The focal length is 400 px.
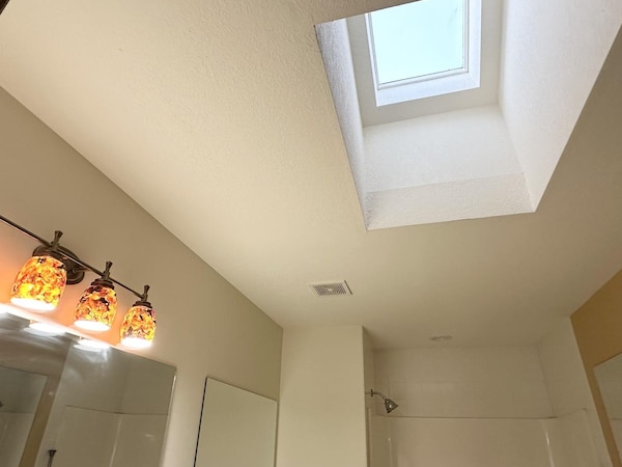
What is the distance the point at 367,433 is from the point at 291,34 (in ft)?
8.05

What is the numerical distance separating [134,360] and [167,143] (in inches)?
30.6

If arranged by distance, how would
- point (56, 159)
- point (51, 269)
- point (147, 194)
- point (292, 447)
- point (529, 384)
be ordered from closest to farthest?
point (51, 269), point (56, 159), point (147, 194), point (292, 447), point (529, 384)

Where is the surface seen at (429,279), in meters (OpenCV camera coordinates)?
(0.62, 0.24, 2.10)

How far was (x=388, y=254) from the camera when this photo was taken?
186 cm

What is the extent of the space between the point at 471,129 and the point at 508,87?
0.21m

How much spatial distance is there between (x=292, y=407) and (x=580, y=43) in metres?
2.52

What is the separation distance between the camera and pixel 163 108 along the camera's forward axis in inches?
43.7

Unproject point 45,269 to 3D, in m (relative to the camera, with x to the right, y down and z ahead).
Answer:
(-0.66, 0.09, 0.99)

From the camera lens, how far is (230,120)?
115 centimetres

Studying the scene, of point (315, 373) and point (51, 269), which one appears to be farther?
point (315, 373)

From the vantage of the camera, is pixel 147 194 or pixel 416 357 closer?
pixel 147 194

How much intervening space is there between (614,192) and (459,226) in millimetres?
506

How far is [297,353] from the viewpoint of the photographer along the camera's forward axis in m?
2.88

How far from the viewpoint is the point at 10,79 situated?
40.8 inches

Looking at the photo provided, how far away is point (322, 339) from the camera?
2.87 metres

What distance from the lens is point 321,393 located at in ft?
8.92

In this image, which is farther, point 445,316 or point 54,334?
point 445,316

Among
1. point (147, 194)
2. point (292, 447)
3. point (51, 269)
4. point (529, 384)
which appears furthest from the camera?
point (529, 384)

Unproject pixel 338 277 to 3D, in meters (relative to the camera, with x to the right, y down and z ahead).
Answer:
(0.14, 0.23, 2.11)

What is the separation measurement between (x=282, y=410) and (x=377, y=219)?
1.72 meters

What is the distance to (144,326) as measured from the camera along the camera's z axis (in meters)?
1.31

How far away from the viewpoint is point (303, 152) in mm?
1260
